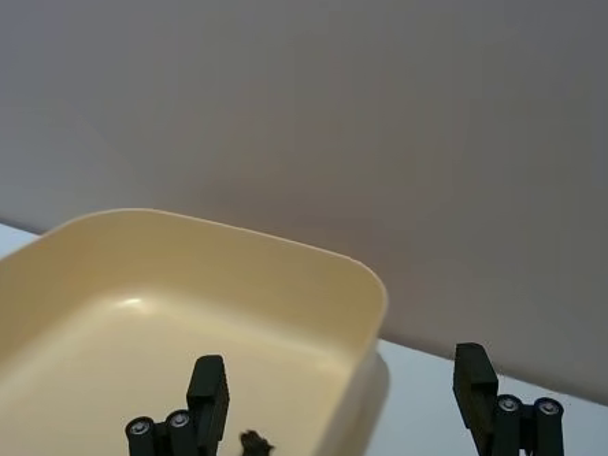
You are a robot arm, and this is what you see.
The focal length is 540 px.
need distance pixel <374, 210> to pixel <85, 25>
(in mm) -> 243 mm
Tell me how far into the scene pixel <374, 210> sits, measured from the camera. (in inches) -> 14.3 in
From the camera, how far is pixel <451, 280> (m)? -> 0.364 m
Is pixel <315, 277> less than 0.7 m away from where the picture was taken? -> yes
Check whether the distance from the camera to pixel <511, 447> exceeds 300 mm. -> no
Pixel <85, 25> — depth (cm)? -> 39.4 cm
